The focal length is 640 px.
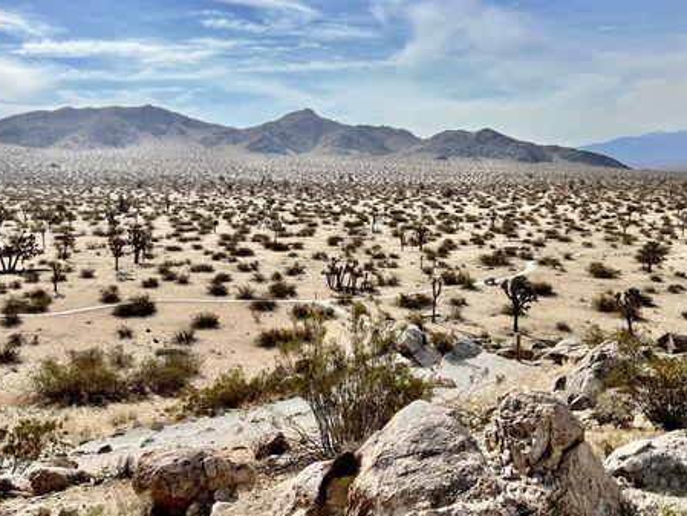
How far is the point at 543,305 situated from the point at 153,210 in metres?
39.1

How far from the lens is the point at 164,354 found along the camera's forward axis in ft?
64.2

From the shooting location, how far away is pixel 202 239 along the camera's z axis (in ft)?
134

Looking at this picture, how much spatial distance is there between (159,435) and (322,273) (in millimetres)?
15877

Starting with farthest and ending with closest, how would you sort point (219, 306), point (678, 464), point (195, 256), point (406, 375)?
1. point (195, 256)
2. point (219, 306)
3. point (406, 375)
4. point (678, 464)

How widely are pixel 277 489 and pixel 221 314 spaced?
16780mm

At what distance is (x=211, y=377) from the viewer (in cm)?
1795

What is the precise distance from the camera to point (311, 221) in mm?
48596

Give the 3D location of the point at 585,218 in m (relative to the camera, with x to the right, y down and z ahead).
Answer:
(18.82, -3.10, 50.93)

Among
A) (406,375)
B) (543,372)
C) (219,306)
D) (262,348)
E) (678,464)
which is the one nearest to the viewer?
(678,464)

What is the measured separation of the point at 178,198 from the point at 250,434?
58352 millimetres

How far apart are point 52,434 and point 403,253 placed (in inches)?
991

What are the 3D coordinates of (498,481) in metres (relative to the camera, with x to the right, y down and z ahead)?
(1.15, 1.66, 4.83)

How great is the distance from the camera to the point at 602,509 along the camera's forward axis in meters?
5.49

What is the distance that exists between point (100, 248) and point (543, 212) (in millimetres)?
36662

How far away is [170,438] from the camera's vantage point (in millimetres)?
13158

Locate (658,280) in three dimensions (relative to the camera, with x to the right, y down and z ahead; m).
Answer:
(14.38, 1.05, 29.98)

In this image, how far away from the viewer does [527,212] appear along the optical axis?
182 ft

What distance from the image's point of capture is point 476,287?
28474 mm

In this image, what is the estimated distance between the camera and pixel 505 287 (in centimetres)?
2459

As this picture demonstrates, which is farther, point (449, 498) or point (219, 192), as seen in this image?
point (219, 192)

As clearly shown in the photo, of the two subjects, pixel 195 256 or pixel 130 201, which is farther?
pixel 130 201

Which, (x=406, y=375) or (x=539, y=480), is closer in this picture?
(x=539, y=480)
